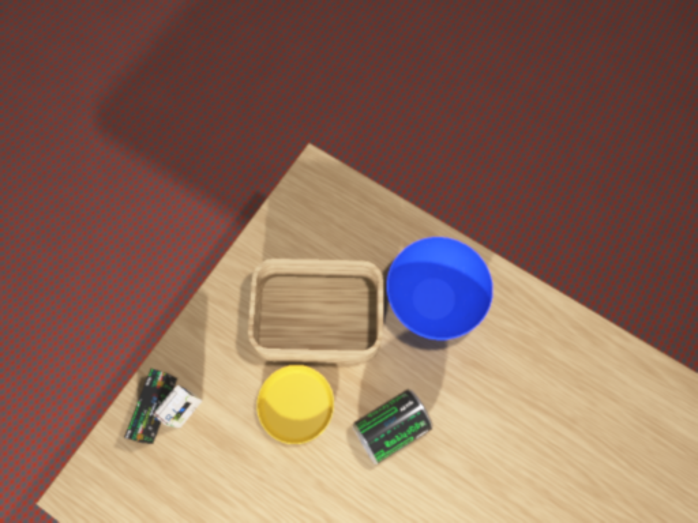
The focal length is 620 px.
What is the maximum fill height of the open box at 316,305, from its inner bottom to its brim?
7.8 cm.

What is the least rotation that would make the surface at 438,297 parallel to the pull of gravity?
90°.

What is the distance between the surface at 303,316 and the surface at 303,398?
13.8 cm.

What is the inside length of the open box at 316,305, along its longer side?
19.8 cm.

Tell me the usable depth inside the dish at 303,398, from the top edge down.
2.1 cm.

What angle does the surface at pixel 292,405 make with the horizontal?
0°.

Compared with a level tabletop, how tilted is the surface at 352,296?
0°.

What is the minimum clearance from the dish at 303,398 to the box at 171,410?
9.4 cm.

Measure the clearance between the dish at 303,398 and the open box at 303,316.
0.9 cm.

